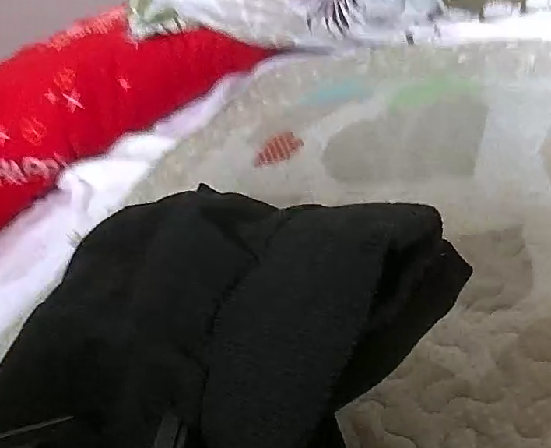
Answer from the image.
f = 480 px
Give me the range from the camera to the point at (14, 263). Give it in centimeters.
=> I'd estimate 59.2 centimeters.
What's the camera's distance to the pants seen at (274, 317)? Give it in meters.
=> It's 0.106 meters away.
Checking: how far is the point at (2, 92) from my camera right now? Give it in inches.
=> Depth: 26.3 inches.
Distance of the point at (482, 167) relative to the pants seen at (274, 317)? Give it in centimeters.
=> Looks like 23.1 centimeters.
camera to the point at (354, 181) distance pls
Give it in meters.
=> Around 0.338 meters.
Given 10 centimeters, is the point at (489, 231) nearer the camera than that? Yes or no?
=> No.
